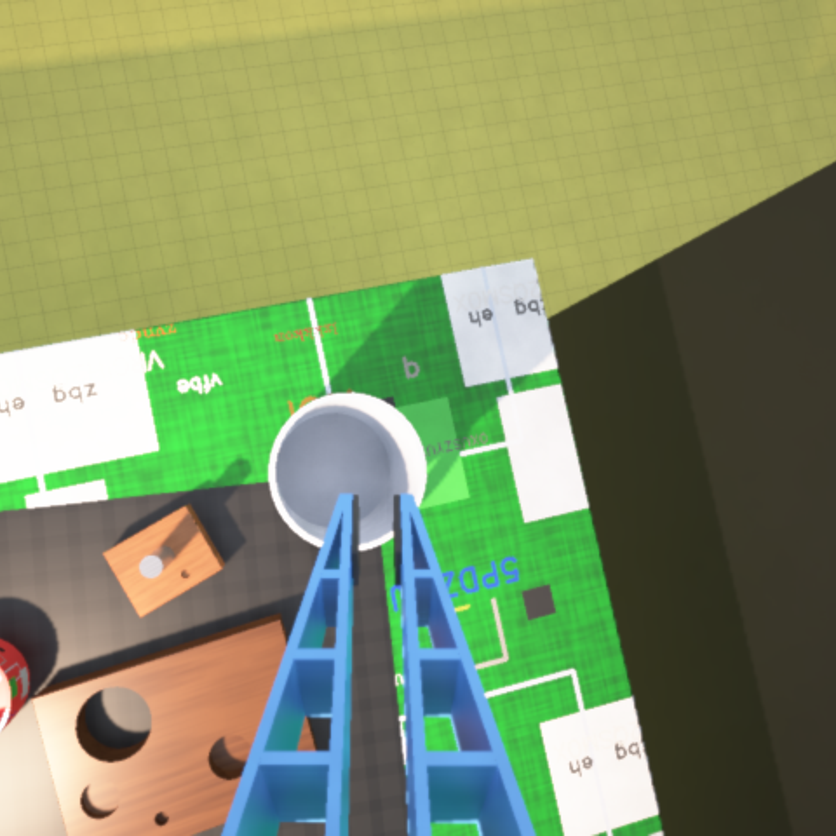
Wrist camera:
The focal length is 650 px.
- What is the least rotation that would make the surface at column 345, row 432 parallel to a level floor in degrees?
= 0
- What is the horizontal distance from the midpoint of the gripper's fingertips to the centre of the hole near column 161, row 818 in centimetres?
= 24
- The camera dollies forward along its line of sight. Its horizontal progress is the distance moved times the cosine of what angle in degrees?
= 77
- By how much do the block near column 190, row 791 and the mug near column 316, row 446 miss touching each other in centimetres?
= 4
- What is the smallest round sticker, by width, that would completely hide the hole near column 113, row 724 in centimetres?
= 5
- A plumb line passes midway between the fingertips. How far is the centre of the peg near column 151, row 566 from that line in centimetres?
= 11
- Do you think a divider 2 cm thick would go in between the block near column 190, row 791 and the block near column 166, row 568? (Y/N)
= Y
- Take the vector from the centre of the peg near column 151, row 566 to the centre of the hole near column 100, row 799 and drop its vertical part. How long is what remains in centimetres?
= 16
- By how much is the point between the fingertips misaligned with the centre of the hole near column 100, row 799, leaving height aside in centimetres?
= 24
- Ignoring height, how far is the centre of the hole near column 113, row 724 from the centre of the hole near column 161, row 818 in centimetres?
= 7
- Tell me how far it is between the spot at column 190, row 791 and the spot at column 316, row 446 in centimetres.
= 24
